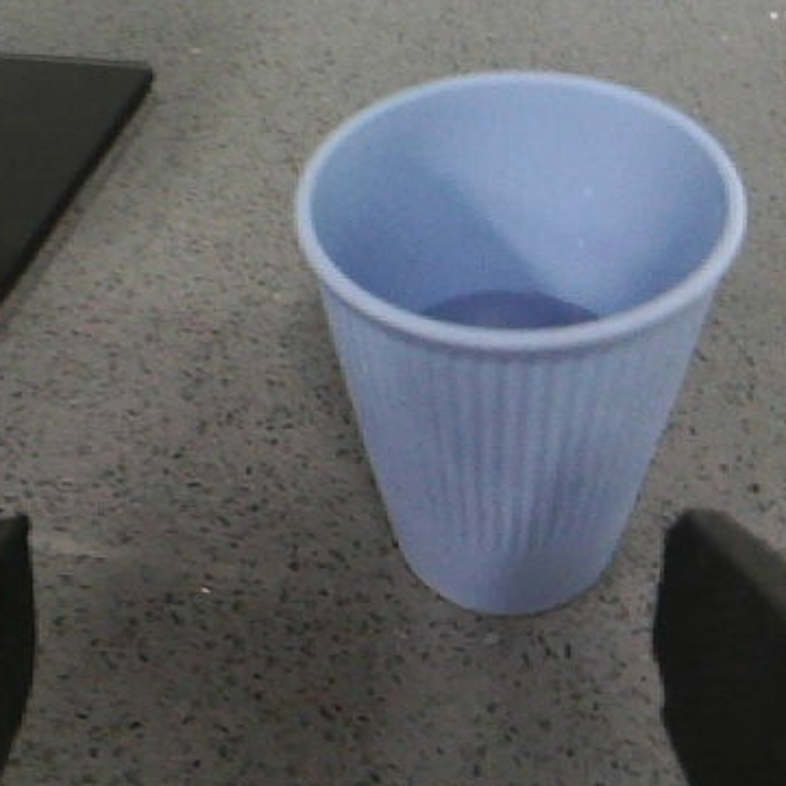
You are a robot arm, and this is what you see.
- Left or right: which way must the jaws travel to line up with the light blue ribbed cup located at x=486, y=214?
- Right.
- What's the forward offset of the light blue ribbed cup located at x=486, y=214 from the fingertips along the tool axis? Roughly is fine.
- About 0.14 meters.
